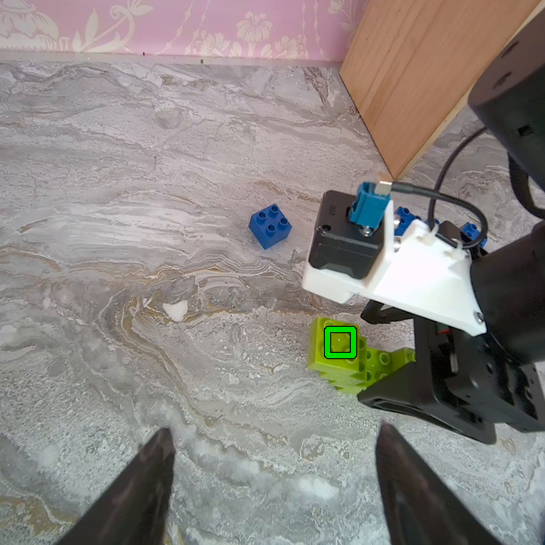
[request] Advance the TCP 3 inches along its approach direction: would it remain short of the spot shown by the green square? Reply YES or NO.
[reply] YES
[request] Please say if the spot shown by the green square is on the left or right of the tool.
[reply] right
